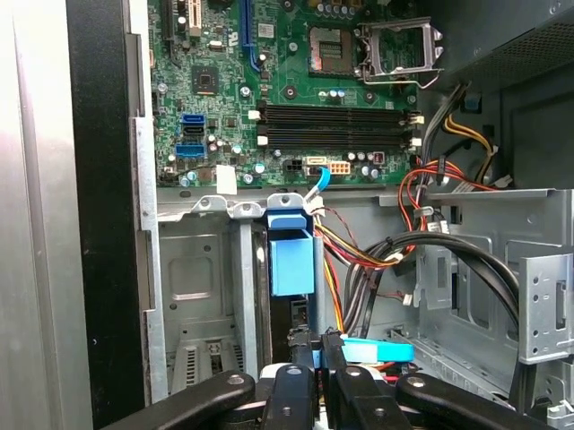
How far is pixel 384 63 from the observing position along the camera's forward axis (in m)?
0.330

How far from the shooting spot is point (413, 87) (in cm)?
34.0

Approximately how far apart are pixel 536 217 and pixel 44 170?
365mm

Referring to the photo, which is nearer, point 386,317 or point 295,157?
point 295,157

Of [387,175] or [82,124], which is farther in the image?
[387,175]

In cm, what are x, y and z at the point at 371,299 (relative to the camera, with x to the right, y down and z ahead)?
(8.3, 7.9, 34.7)

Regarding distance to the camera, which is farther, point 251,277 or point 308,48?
point 308,48

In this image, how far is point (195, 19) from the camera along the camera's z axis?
27.9cm

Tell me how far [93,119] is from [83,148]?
0.011 m

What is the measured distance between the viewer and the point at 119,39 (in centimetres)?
13.2

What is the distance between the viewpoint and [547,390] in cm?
22.5

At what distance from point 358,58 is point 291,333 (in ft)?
0.865

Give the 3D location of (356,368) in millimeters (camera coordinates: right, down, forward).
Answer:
(23, 50, 117)

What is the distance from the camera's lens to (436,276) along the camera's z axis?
306 millimetres

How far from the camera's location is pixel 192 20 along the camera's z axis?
0.277m

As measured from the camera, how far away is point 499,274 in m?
0.246

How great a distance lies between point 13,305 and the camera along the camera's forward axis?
0.928 feet

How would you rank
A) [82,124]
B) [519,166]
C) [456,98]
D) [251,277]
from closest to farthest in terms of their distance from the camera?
[82,124]
[251,277]
[456,98]
[519,166]

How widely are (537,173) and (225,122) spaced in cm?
30.5

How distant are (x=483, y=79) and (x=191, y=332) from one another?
0.358 metres

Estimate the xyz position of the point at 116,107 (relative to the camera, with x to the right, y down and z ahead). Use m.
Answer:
(-0.064, -0.042, 0.132)

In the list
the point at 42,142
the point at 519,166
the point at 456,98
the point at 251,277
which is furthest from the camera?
the point at 519,166

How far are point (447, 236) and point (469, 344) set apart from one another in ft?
0.320
